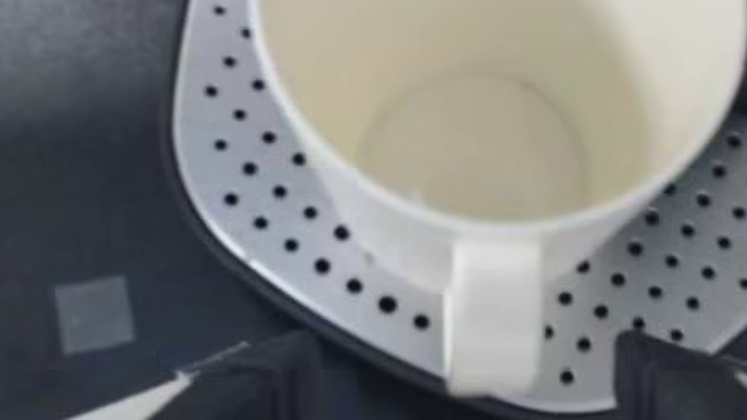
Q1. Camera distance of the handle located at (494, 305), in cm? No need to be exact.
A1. Looks like 16 centimeters.

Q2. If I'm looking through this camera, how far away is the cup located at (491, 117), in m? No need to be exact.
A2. Estimated at 0.24 meters.

